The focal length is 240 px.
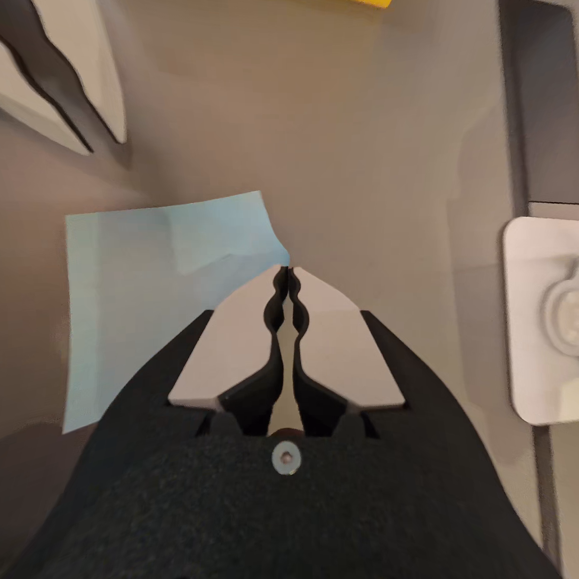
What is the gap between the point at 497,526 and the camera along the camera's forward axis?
44mm

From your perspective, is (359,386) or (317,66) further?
(317,66)

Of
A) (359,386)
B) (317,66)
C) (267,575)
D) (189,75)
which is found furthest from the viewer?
(317,66)

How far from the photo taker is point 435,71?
26.9 centimetres

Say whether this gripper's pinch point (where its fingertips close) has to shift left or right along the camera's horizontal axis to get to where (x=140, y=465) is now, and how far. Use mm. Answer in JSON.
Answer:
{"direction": "left", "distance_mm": 29}

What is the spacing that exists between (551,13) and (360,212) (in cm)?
37.4

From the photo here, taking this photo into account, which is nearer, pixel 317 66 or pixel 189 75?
pixel 189 75

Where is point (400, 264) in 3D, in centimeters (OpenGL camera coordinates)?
(11.4, 2.6, -24.9)

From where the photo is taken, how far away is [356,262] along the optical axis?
0.241 m

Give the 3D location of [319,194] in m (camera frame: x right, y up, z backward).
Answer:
(0.030, 0.093, -0.238)

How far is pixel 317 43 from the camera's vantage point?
0.246 metres

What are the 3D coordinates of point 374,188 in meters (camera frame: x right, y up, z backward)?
(0.087, 0.103, -0.249)

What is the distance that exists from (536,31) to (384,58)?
0.217 m

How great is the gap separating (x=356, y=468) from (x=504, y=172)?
36.9 cm

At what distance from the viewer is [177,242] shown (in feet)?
0.697

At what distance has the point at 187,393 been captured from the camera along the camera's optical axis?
0.065 meters

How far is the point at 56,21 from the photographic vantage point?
0.103 m

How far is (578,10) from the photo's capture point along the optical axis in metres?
0.312

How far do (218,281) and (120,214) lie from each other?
9.8 cm

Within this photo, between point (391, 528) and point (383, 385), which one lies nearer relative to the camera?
point (391, 528)

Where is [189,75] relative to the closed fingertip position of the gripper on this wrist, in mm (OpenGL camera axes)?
(-91, 184, -79)

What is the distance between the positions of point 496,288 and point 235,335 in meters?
0.309

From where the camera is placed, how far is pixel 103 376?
196mm

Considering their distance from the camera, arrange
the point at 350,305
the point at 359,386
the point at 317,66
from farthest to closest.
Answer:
the point at 317,66 > the point at 350,305 > the point at 359,386

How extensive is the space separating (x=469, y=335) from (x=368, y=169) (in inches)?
8.07

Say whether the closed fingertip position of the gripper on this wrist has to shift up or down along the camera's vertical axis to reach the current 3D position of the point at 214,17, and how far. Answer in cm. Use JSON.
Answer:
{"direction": "up", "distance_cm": 24.5}

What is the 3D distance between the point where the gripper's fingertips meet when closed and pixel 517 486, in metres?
0.346
